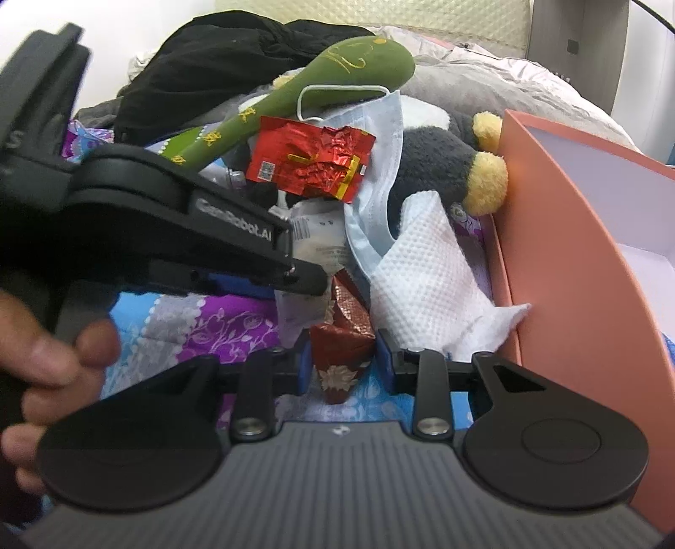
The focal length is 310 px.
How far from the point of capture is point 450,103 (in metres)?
0.452

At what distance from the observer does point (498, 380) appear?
0.071 meters

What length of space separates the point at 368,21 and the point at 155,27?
126.6 centimetres

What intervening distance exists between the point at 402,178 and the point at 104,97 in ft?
5.874

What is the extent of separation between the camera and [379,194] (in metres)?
0.195

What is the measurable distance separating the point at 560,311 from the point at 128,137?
2.090 feet

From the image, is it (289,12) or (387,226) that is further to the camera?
(289,12)

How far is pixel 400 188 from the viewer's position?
0.710 ft

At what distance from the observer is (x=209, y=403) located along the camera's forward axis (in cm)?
7.0

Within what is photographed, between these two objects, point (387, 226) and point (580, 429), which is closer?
point (580, 429)

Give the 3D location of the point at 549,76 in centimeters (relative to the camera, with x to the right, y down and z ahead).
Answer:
(77.7, -69.3, 83.4)

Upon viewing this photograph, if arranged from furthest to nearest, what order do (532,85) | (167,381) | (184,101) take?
(532,85) > (184,101) > (167,381)

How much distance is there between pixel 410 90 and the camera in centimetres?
45.3

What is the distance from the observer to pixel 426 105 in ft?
0.885

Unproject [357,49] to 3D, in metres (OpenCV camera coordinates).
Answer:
(0.015, -0.205, 0.255)

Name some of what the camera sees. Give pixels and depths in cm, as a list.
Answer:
- pink box (560, 262): 12.4 cm
- dark-red foil wrapper (341, 350): 12.8 cm

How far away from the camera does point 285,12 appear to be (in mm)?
1312

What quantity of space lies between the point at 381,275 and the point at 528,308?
0.087 m
